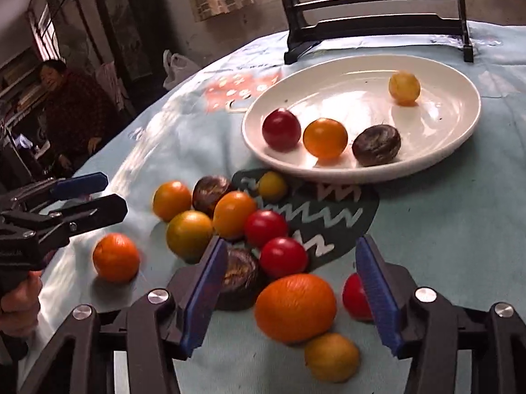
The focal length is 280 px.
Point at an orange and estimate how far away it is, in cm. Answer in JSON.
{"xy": [296, 308], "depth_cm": 12.7}
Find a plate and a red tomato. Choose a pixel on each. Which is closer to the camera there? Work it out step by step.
Plate: pixel (344, 90), depth ≈ 36.5 cm
Red tomato: pixel (283, 256), depth ≈ 17.2 cm
Depths: 17.2 < 36.5
Answer: red tomato
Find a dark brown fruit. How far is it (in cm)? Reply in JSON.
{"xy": [377, 145], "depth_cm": 21.9}
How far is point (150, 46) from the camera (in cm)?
140.3
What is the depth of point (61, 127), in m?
1.285
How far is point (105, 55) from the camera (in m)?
1.661
